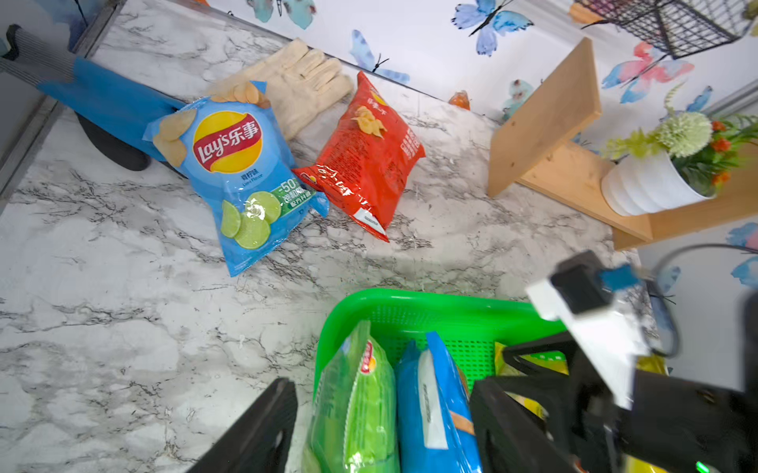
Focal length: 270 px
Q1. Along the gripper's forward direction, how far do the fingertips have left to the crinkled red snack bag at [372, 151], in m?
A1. Something like 0.334 meters.

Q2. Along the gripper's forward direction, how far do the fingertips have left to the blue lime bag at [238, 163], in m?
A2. Something like 0.256 meters.

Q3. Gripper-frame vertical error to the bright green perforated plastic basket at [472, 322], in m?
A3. Shift 0.184 meters down.

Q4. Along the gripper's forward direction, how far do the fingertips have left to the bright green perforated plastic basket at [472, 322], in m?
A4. Something like 0.231 meters.

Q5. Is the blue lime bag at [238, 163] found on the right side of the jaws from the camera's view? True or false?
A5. false

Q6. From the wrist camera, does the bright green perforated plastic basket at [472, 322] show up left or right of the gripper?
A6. I'm going with right.

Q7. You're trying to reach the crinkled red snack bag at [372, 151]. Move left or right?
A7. That's left.

